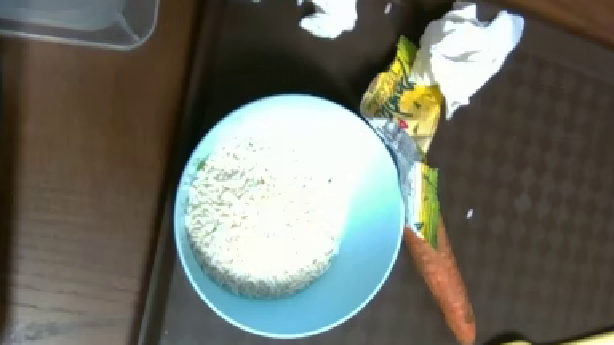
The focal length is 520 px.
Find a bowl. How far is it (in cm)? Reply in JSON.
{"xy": [318, 123], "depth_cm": 26.8}
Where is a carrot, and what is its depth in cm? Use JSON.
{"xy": [434, 259], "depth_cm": 30.9}
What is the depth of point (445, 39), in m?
0.277
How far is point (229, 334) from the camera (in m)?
0.298
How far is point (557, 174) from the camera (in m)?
0.359
